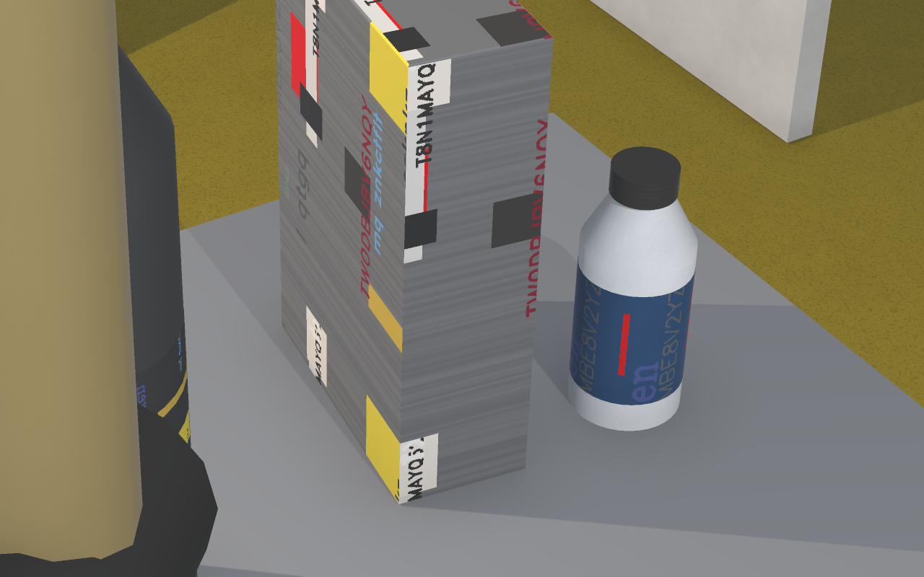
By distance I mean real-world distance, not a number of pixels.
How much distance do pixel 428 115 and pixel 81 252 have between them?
0.288 meters

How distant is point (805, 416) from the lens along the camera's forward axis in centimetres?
101.2

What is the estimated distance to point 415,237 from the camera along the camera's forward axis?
2.867ft

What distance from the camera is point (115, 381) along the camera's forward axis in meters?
0.611

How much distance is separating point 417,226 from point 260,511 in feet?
0.518

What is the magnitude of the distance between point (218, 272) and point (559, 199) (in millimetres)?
185

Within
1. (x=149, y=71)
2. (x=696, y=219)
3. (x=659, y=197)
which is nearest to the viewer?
(x=659, y=197)

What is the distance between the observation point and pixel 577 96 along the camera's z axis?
242.8cm

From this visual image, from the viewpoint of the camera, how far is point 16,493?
610 mm

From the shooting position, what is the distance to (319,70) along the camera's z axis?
91.9cm

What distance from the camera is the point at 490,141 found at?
0.863 metres

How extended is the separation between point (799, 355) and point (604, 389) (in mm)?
114

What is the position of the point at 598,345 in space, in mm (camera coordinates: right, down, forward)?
(60, 25, 978)

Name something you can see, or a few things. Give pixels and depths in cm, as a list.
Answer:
- bottle (633, 296): 95.6 cm

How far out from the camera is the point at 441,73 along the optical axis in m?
0.835

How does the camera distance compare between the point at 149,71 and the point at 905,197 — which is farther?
the point at 149,71

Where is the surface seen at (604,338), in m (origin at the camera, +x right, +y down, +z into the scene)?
(0.063, 0.022, 0.974)

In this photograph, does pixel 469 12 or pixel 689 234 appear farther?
pixel 689 234
